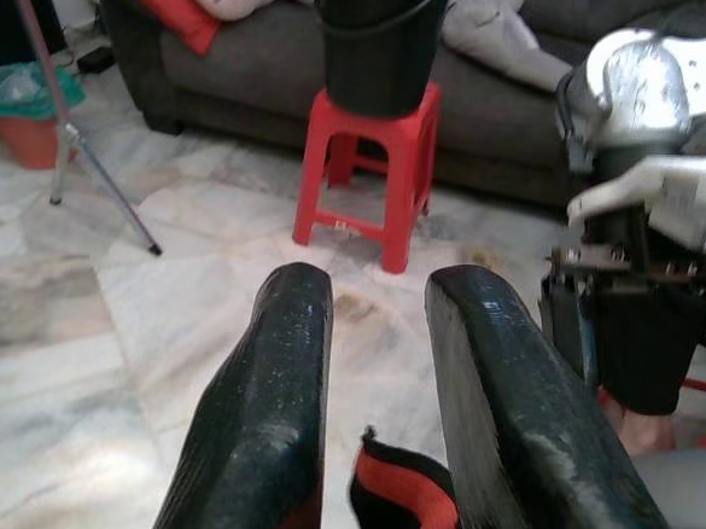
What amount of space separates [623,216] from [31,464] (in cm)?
104.7

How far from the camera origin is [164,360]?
3.439ft

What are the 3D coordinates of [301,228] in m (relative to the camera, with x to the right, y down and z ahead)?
(-0.142, -0.096, 1.305)

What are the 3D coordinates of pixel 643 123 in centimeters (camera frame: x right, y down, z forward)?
(15.9, -7.7, 26.4)

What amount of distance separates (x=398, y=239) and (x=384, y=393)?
40.0 centimetres

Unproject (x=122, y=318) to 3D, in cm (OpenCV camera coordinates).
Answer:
(-53.5, 12.5, 110.8)

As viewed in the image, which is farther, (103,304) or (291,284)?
(103,304)

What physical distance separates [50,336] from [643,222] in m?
1.173

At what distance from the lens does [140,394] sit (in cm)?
99.1

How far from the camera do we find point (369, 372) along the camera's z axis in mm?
1088

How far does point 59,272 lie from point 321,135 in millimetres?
735

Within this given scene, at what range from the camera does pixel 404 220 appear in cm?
123.1

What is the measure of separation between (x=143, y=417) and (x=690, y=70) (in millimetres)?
1008

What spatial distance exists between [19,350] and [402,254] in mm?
912

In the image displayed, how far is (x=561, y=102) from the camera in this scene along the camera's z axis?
0.314 metres

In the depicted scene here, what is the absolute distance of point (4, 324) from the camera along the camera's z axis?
1.070m

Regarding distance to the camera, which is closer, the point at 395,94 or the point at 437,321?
the point at 437,321

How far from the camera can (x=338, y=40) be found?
0.960 m

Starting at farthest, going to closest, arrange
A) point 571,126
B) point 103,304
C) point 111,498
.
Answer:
point 103,304 → point 111,498 → point 571,126

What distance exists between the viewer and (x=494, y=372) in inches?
2.49

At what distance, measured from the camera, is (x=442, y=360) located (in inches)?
3.51

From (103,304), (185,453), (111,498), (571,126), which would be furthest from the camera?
(103,304)

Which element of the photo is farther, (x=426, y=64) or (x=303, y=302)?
(x=426, y=64)
